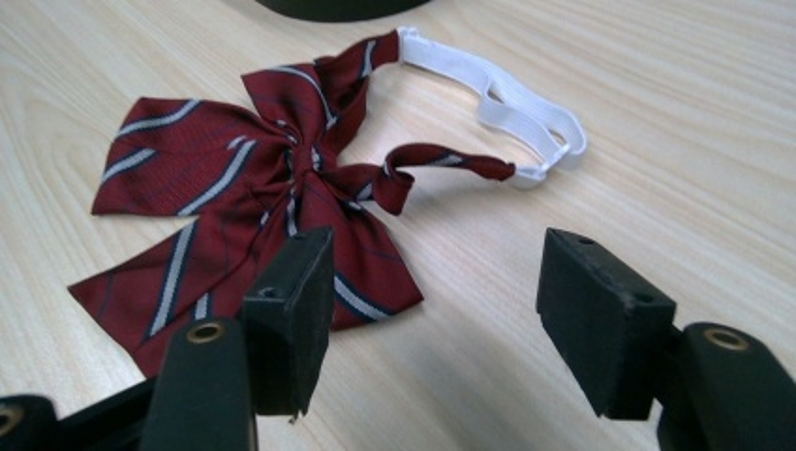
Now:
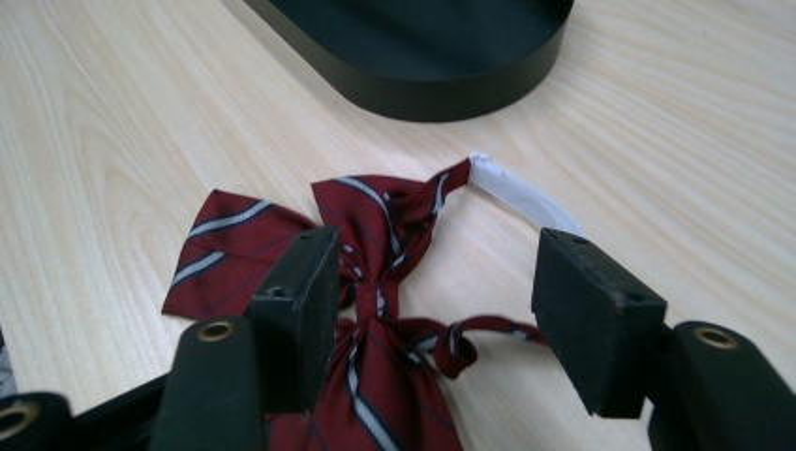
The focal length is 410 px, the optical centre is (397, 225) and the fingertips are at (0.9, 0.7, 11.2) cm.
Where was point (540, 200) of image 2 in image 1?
[473, 62]
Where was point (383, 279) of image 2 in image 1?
[318, 140]
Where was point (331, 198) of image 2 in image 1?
[262, 85]
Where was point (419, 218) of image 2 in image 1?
[349, 82]
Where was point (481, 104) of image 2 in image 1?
out of view
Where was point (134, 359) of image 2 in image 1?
[64, 261]
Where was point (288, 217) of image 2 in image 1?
[220, 109]
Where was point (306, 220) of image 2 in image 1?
[240, 109]
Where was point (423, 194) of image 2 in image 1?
[350, 58]
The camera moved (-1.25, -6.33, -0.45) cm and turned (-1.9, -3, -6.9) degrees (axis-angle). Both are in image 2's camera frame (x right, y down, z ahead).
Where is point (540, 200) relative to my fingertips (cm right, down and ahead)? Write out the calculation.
Same point in image 1: (473, 62)
Lens distortion: small
Corrected for the turn = (473, 62) rotated by (1.9, 3, 6.9) degrees = (517, 56)
Parallax in y = 56 - 200 = -144 px
Pixels from centre = 56 - 225 = -169 px
Depth = (focal length * move down - pixels from centre * move ahead) / parallax = (410 * (-6.33) - (-169) * (-0.45)) / (-144) = (-2595.3 - 76.05) / (-144) = -2671.35 / (-144) = 18.6 cm
Right of the camera = (x - centre x) * depth / focal length = (540 - 397) * 18.6 / 410 = 6.5 cm
Down from the camera = (y - centre y) * depth / focal length = (200 - 225) * 18.6 / 410 = -1.1 cm
From the fingertips = (right, down, depth) - fingertips = (6.5, -1.1, 18.6) - (0.9, 0.7, 11.2) = (5.6, -1.8, 7.4) cm
Between the fingers? no
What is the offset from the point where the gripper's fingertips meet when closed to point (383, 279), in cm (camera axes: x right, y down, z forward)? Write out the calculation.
Same point in image 1: (318, 140)
Lens distortion: small
Corrected for the turn = (318, 140) rotated by (1.9, 3, 6.9) degrees = (351, 119)
Parallax in y = 119 - 279 = -160 px
Pixels from centre = 119 - 225 = -106 px
Depth = (focal length * move down - pixels from centre * move ahead) / parallax = (410 * (-6.33) - (-106) * (-0.45)) / (-160) = (-2595.3 - 47.7) / (-160) = -2643 / (-160) = 16.5 cm
Right of the camera = (x - centre x) * depth / focal length = (383 - 397) * 16.5 / 410 = -0.6 cm
Down from the camera = (y - centre y) * depth / focal length = (279 - 225) * 16.5 / 410 = 2.2 cm
From the fingertips = (right, down, depth) - fingertips = (-0.6, 2.2, 16.5) - (0.9, 0.7, 11.2) = (-1.5, 1.5, 5.3) cm
Between the fingers? no
